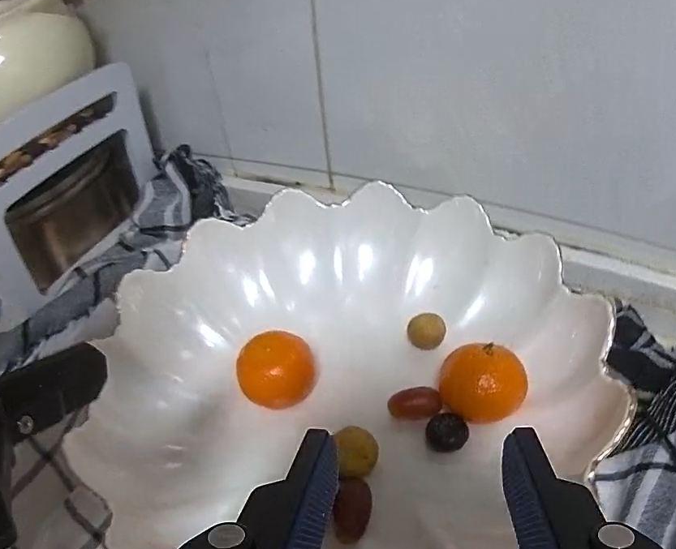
<question>Tell me by how much the point at x=58, y=267 is farther from the camera than the point at x=379, y=66. Roughly is fine.</question>
<answer>About 0.08 metres.</answer>
<question>Tell me by how much the point at x=35, y=67 is farther from the camera than the point at x=264, y=408. Roughly is fine.</question>
<answer>About 0.05 metres.</answer>
<question>Tell me by how much the point at x=212, y=48 is farther from the camera than the point at x=570, y=181. Roughly is fine.</question>
<answer>About 0.08 metres.</answer>
<question>depth from camera for the point at x=149, y=255
Roughly is fine.</question>
<answer>Roughly 0.40 metres from the viewpoint.</answer>
